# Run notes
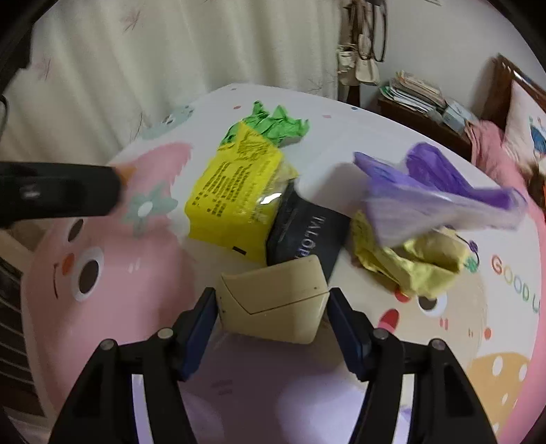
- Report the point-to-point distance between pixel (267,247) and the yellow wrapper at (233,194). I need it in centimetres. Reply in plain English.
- Pixel (267,247) and the yellow wrapper at (233,194) are 4 cm apart.
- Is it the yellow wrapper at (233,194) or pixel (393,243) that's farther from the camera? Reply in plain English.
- Between pixel (393,243) and the yellow wrapper at (233,194), the one that lies farther from the camera is the yellow wrapper at (233,194).
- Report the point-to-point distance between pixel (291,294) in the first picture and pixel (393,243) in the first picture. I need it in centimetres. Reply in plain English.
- Straight-line distance, pixel (291,294) in the first picture to pixel (393,243) in the first picture: 6 cm.
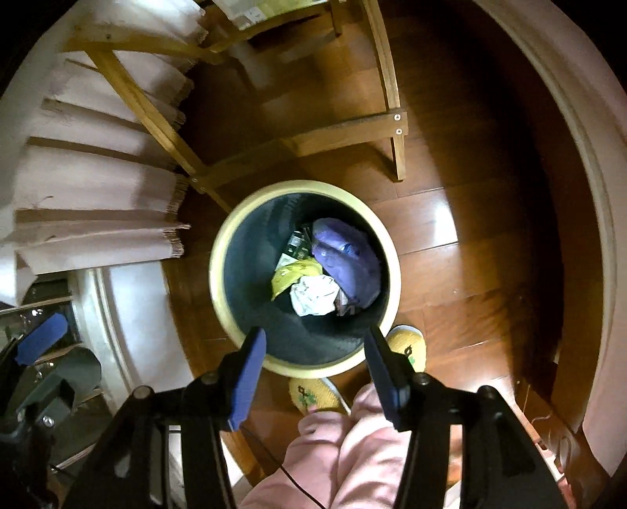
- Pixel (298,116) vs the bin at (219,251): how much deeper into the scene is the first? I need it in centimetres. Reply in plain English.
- Depth-wise, pixel (298,116) exceeds the bin at (219,251) by 21 cm.
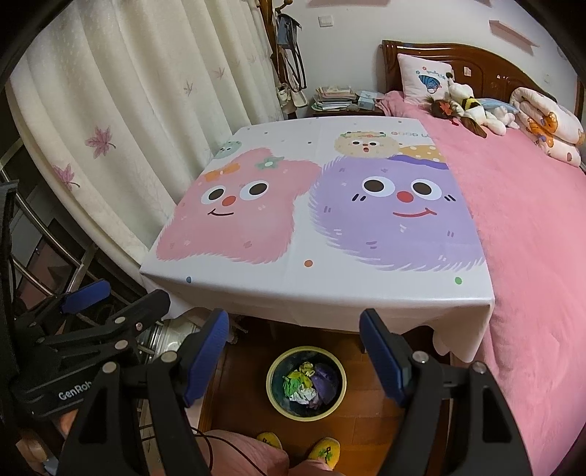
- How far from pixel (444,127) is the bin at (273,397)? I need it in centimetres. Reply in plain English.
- The segment joining the bin at (273,397) and pixel (444,127) has a length of 133 cm.
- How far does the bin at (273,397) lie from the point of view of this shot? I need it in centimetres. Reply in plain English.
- The bin at (273,397) lies at roughly 57 cm from the camera.
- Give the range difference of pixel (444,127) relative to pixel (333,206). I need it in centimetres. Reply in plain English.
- The additional distance from the camera to pixel (444,127), beyond pixel (333,206), is 39 cm.
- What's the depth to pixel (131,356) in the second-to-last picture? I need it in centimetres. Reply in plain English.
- The distance from the camera to pixel (131,356) in the second-to-last picture is 39 cm.
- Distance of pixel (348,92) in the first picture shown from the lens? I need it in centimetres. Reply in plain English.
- The estimated depth of pixel (348,92) in the first picture shown from the camera is 93 cm.
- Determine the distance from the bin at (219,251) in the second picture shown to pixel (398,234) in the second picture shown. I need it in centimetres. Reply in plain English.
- The vector from the bin at (219,251) in the second picture shown to pixel (398,234) in the second picture shown has a length of 35 cm.
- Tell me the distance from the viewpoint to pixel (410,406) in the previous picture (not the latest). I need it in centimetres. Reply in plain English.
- Seen from the camera, pixel (410,406) in the previous picture (not the latest) lies at a depth of 7 cm.
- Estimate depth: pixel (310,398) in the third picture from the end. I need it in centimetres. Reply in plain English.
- Judging by eye, pixel (310,398) in the third picture from the end is 9 cm from the camera.
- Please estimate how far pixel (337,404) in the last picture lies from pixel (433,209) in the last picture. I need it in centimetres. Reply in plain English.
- A straight line from pixel (337,404) in the last picture to pixel (433,209) in the last picture would be 55 cm long.
